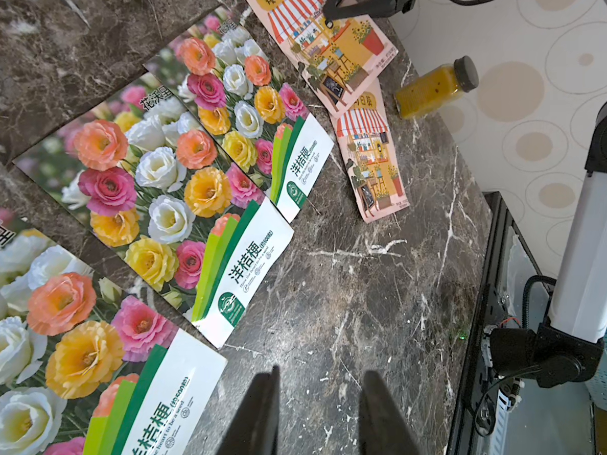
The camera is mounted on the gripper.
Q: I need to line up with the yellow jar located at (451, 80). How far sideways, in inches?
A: right 7.0 inches
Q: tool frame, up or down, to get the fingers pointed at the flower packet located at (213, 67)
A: up
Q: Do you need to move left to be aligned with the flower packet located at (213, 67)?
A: yes
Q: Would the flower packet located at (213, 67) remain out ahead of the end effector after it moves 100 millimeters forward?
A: yes
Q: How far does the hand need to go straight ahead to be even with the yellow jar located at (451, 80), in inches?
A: approximately 15.9 inches
